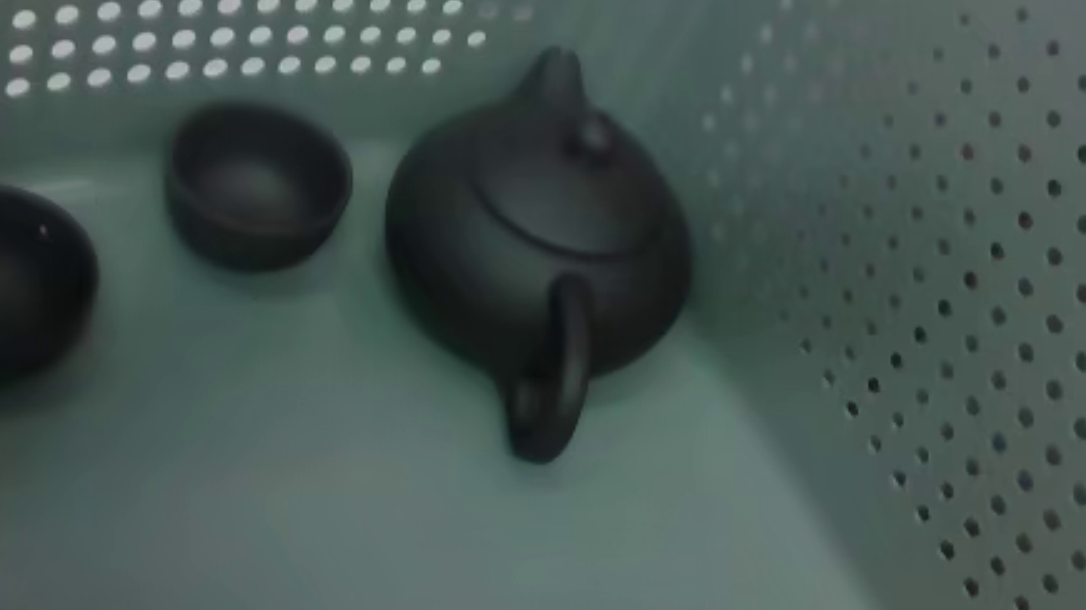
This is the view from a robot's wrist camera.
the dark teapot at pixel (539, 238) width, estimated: 7.6 cm
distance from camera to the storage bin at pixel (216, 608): 34.8 cm
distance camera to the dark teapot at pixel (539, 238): 39.0 cm
